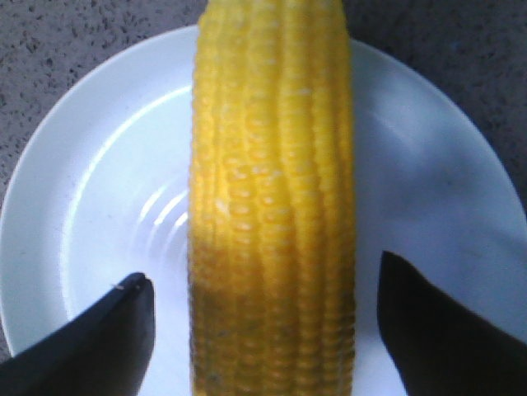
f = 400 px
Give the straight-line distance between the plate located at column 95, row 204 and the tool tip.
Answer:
about 3.3in
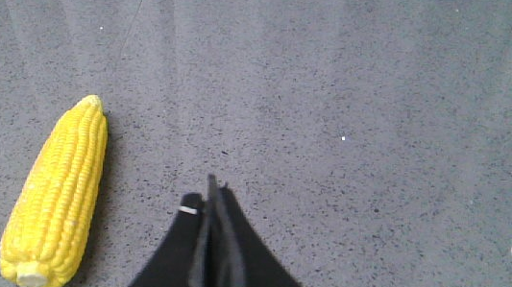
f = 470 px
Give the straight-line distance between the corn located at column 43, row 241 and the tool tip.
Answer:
about 7.7in
